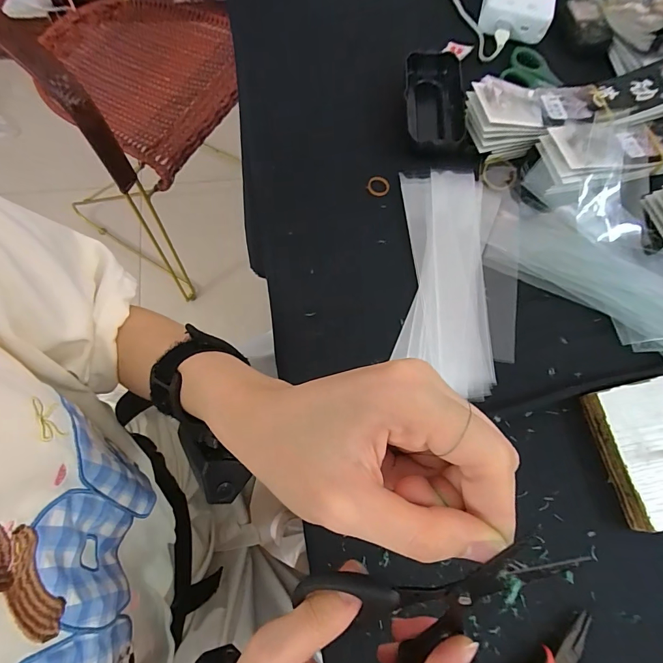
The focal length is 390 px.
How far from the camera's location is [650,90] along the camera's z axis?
40.6 centimetres

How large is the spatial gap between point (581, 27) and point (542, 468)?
17.64 inches

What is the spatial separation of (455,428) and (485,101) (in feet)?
1.184

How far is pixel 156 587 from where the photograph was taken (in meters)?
0.298

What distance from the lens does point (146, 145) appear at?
0.768 metres

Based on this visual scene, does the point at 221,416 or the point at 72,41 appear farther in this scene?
the point at 72,41

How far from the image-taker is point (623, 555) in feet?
0.897

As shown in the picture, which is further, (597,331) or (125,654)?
(597,331)

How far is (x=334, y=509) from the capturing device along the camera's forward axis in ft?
0.396

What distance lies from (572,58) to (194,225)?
1010 millimetres

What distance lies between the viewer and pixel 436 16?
1.779 ft

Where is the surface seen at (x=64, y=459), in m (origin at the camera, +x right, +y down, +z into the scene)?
(-0.144, 0.070, 0.193)

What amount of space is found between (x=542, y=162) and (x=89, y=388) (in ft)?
1.329

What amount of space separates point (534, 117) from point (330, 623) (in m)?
0.436

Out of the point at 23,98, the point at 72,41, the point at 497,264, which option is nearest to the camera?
the point at 497,264

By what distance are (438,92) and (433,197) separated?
4.92 inches

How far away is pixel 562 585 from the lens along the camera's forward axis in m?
0.262

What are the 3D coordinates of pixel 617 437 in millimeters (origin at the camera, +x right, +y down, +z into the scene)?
(206, 80, 288)

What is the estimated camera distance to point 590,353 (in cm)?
32.9

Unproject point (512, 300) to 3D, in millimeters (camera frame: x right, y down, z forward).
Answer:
(151, -22, 343)

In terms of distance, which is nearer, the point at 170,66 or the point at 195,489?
the point at 195,489

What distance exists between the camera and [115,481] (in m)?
0.228

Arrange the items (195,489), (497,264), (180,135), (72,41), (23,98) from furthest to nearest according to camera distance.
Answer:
(23,98), (72,41), (180,135), (195,489), (497,264)
